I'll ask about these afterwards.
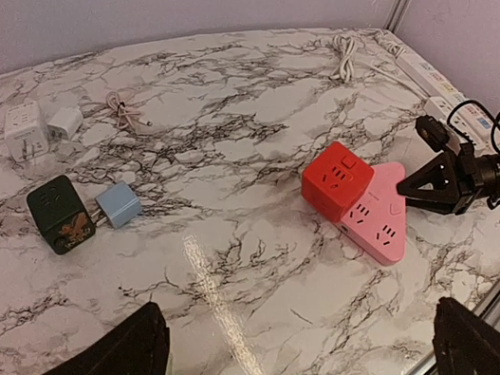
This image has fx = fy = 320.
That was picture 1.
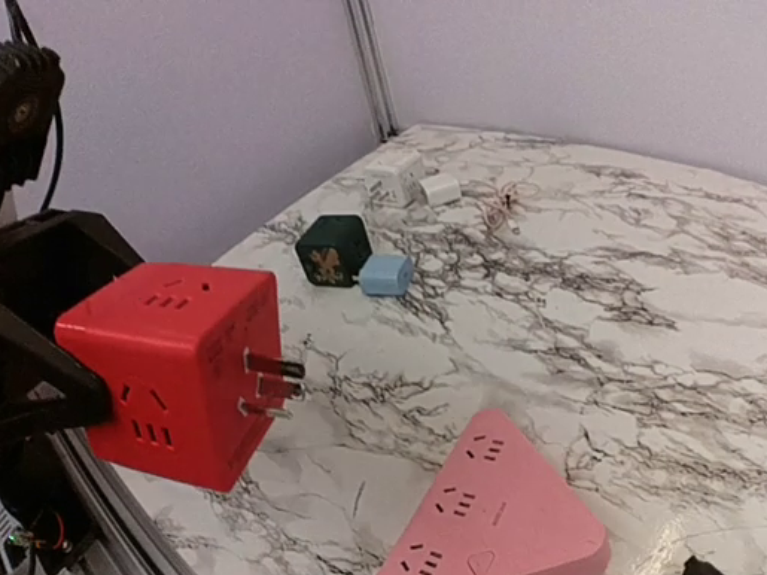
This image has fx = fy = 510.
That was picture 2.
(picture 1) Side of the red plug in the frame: right.
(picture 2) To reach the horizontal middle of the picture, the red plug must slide right.
